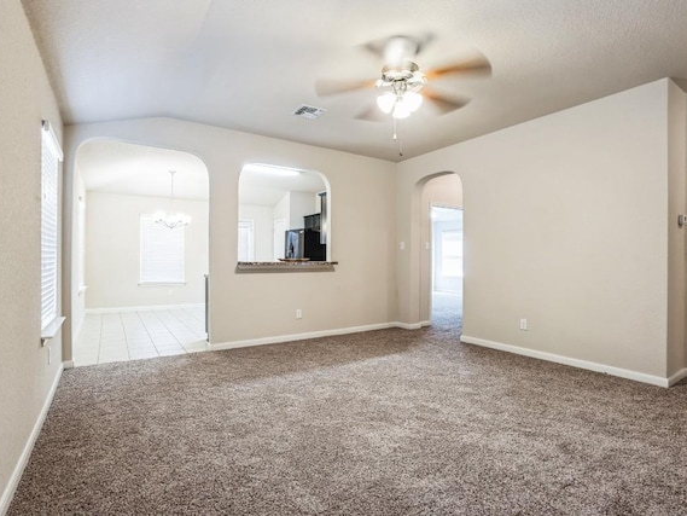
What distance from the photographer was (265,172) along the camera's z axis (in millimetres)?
7061

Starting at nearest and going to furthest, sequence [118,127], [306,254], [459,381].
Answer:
1. [459,381]
2. [118,127]
3. [306,254]

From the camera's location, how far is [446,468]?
193cm

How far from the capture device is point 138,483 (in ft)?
5.95

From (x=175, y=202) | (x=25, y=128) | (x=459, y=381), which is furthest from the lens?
(x=175, y=202)

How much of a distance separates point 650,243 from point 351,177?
3485 mm

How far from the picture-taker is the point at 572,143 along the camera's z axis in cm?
375

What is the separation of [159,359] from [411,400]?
2680 mm

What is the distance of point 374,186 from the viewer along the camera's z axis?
571cm

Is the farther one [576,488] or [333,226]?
[333,226]

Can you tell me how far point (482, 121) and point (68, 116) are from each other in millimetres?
4012

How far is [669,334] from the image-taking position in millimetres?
3167

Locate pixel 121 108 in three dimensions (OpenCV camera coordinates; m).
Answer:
(-2.03, -1.37, 3.61)

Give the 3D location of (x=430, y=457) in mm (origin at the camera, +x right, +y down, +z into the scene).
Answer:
(454, 1040, 2035)

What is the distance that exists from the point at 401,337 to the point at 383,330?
0.53m

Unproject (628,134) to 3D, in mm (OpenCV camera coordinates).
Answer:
(2467, -1065, 3345)

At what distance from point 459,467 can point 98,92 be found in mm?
3665

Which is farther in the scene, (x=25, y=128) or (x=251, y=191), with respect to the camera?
(x=251, y=191)

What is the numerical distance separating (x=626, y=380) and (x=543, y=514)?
234 centimetres

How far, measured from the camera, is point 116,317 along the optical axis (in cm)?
722

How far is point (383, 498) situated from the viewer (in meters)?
1.69

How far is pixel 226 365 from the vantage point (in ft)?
12.5

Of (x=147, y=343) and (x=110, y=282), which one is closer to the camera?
(x=147, y=343)
